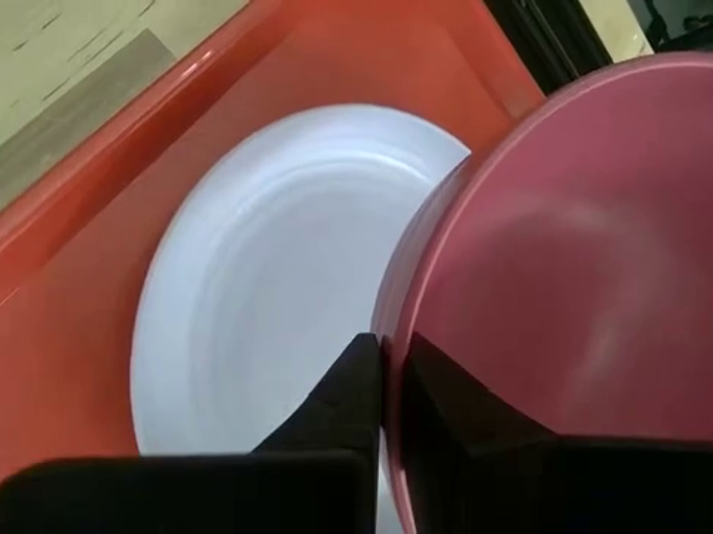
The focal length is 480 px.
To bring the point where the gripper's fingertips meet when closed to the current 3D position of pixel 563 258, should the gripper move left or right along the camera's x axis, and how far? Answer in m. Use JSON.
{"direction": "right", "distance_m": 0.057}

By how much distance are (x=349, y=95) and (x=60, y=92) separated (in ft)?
0.497

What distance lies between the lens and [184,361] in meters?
0.201

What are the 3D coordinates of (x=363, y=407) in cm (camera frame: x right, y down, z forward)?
(0.1, 2.0, 6.8)

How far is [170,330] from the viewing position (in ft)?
0.632

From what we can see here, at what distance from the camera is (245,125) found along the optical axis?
247mm

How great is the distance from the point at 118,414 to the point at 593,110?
207 mm

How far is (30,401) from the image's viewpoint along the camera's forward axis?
184 mm

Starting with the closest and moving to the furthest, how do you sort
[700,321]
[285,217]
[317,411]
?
[317,411] → [700,321] → [285,217]

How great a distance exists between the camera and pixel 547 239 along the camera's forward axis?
0.146 meters

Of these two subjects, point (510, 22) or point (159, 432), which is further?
point (510, 22)

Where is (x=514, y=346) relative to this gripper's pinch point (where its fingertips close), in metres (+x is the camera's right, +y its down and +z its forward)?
(0.042, 0.005, 0.040)

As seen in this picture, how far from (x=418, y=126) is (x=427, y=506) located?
0.743 feet

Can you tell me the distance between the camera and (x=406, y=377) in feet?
0.275

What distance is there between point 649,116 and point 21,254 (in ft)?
0.695

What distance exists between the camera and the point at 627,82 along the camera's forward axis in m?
0.109

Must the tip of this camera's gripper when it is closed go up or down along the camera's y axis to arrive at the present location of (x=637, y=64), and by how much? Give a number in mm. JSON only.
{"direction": "up", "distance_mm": 63}

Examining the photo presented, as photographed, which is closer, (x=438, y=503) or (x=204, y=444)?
(x=438, y=503)

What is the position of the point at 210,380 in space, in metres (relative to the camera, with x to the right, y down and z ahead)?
(-0.066, 0.051, 0.214)

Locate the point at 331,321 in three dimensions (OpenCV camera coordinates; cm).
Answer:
(-1.3, 2.9, 26.1)

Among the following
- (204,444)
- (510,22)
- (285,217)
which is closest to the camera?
(204,444)

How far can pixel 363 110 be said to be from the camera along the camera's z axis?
0.245m

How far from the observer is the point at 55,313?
0.192 metres

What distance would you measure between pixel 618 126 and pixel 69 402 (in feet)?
0.712

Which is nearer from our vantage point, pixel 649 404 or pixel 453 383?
pixel 453 383

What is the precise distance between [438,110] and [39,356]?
0.270m

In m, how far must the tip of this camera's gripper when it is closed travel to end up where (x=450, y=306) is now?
0.034
